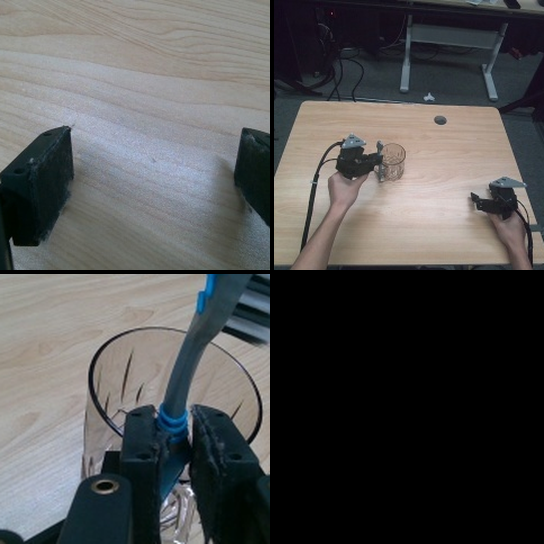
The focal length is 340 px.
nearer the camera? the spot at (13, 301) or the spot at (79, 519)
The spot at (79, 519), it seems.
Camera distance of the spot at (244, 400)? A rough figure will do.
16 cm, roughly.
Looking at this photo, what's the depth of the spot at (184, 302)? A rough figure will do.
It's roughly 37 cm from the lens.
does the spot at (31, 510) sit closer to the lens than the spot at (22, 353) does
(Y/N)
Y
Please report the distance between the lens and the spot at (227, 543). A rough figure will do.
I'd estimate 8 cm.
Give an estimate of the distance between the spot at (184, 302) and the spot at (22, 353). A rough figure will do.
approx 19 cm
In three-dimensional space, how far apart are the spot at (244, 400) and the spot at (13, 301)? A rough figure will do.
Straight line: 24 cm.
